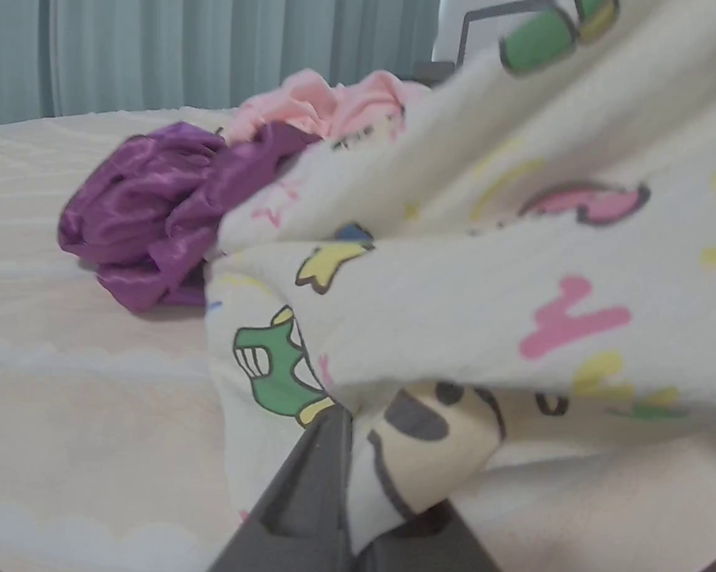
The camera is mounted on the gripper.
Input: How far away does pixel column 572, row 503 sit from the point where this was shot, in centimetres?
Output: 9.6 centimetres
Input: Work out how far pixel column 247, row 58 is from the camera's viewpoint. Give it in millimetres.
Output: 1081 millimetres
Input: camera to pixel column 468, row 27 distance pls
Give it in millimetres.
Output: 955 millimetres
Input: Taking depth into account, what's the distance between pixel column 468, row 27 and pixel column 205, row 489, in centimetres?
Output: 143.6 centimetres
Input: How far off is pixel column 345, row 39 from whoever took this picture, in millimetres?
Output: 1183 millimetres
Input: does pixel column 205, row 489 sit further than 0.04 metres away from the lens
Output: yes
